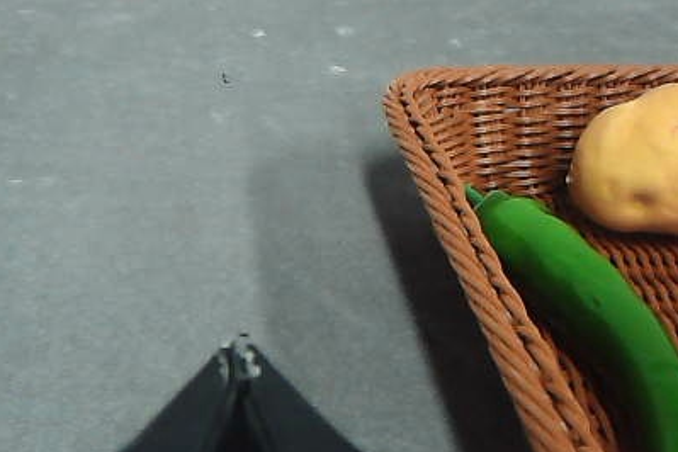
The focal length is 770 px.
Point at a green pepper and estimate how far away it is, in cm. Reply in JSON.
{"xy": [600, 335], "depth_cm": 25.8}
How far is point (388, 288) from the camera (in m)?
0.329
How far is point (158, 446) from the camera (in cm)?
9.5
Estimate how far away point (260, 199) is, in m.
0.383
